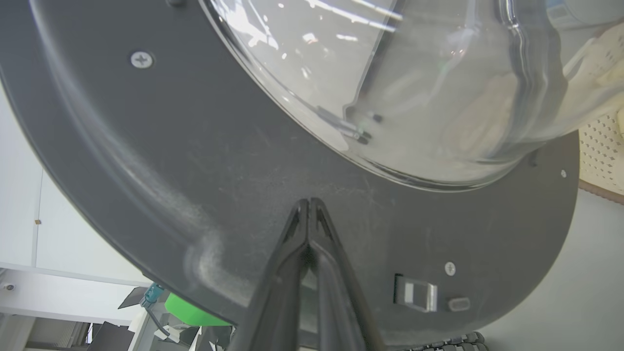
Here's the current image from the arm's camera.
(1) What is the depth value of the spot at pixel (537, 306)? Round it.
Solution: 16 inches
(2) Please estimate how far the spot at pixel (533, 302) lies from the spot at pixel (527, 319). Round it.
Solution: 1 inch
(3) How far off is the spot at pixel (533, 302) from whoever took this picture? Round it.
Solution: 16 inches
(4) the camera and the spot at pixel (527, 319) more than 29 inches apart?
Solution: no
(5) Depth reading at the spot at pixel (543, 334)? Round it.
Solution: 15 inches
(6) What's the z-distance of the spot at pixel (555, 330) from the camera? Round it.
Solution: 14 inches
